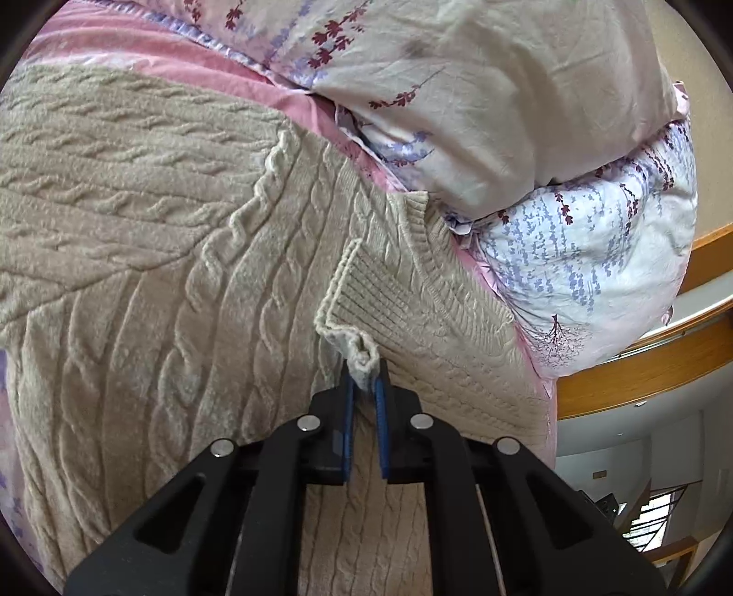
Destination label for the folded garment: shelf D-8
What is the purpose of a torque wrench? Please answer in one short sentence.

A torque wrench is used to tighten a fastener to a specified torque.

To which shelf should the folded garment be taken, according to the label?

Shelf D-8

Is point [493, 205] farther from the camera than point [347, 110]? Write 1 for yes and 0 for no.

1

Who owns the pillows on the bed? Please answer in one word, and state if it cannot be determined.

Indeterminable

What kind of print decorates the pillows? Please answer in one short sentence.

The pillows are decorated with a print of plants in dark red and bluish-purple.

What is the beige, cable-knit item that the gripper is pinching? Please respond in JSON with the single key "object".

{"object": "sweater"}

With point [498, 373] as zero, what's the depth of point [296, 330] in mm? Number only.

-149

